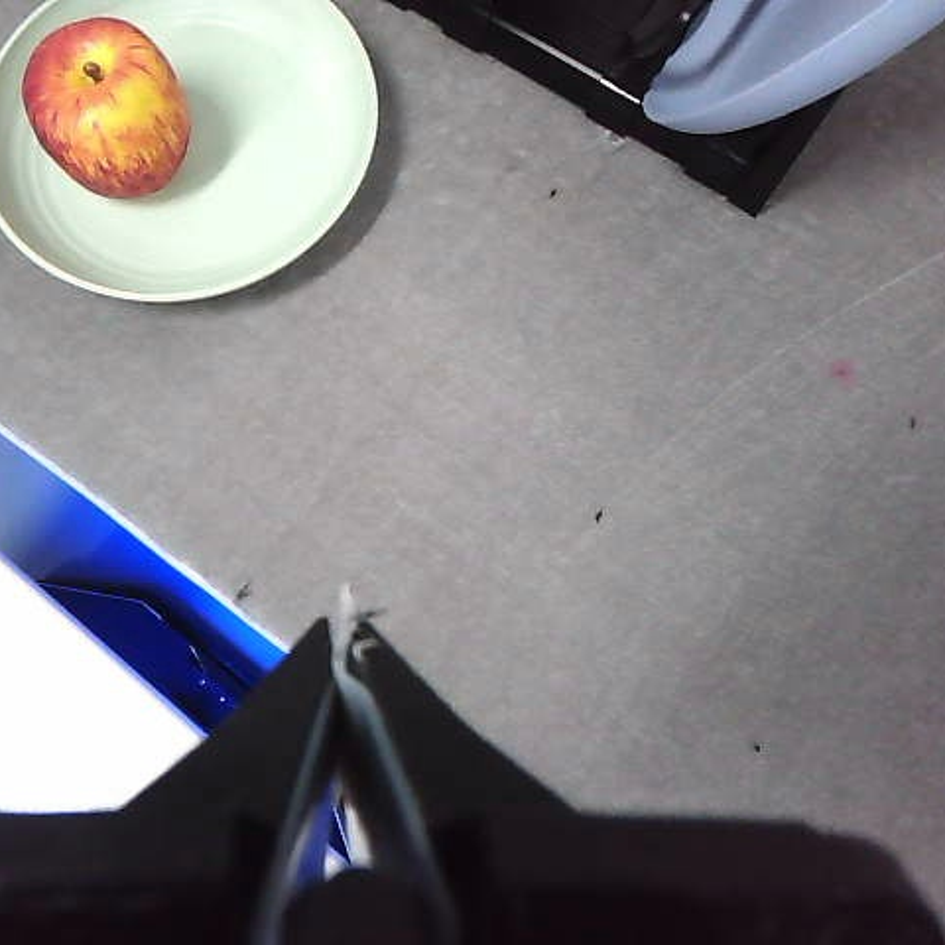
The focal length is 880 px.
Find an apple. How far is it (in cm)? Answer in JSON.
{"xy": [103, 105], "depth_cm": 38.8}
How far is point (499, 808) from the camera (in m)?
0.079
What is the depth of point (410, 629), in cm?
38.9
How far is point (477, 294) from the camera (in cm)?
43.1
